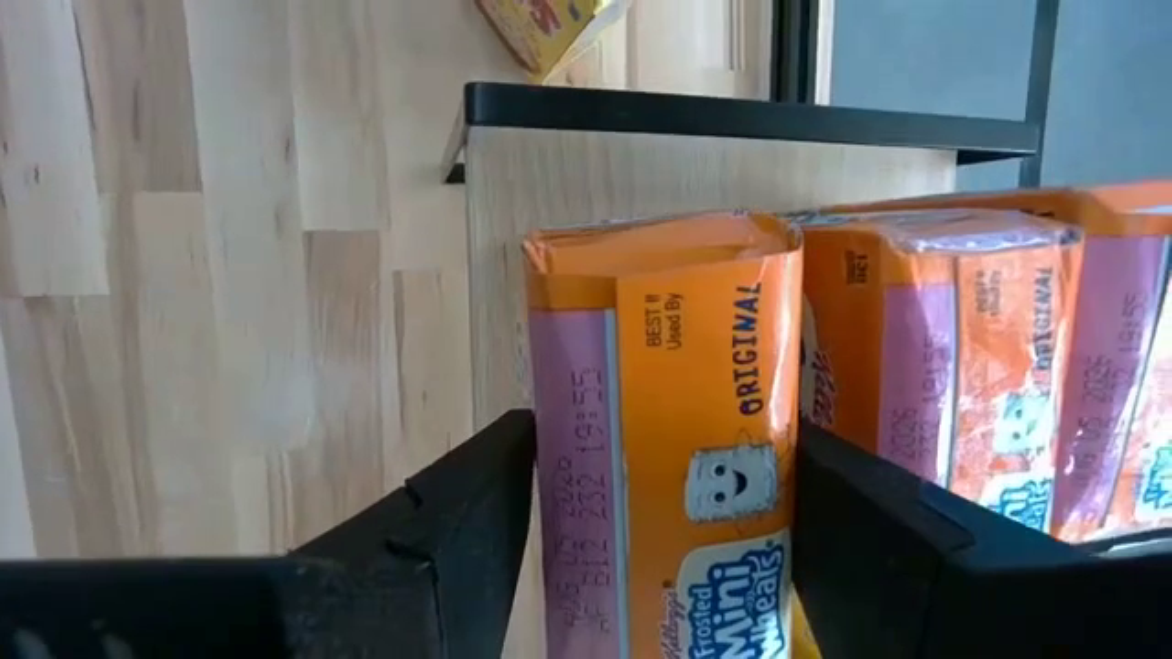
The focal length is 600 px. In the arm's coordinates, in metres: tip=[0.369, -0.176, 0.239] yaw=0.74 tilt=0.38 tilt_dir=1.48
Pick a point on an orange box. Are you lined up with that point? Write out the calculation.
Orange box: pixel (669, 420)
Going straight down, the gripper lands at: (654, 430)
Offset right in the image ≈ -0.007 m, ignoring height (the point only appears right of the landing spot because of the viewpoint)
Offset up in the image ≈ 0.008 m
Image right, in the arm's axes = (cos(yaw), sin(yaw)) = (cos(0.74), sin(0.74)) = (0.738, 0.674)
Image up, in the arm's axes = (-sin(yaw), cos(yaw)) = (-0.674, 0.738)
Move = offset right × image right + offset up × image up = -0.007 × (0.738, 0.674) + 0.008 × (-0.674, 0.738) = (-0.011, 0.001) m
Goal = tip + move = (0.369, -0.176) + (-0.011, 0.001) = (0.358, -0.175) m
Distance to move = √((-0.011)² + 0.001²) = 0.011 m
Lined up (within 0.02 m)? 0.011 < 0.02, so yes
